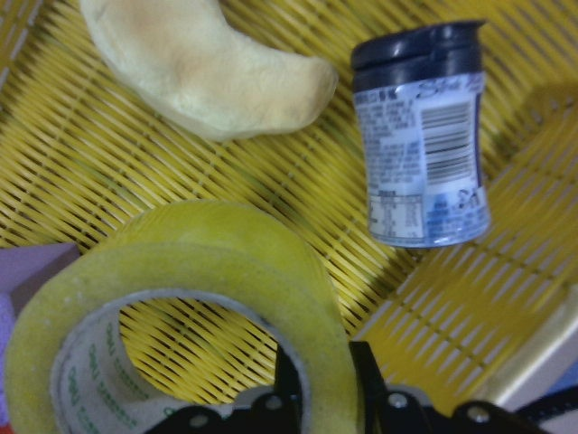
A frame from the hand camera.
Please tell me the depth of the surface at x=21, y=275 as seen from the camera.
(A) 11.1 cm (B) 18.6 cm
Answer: B
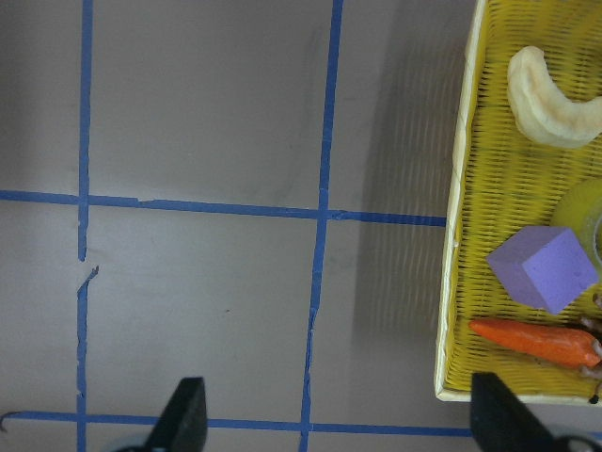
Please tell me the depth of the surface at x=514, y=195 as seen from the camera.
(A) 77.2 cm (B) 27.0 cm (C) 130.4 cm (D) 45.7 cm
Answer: D
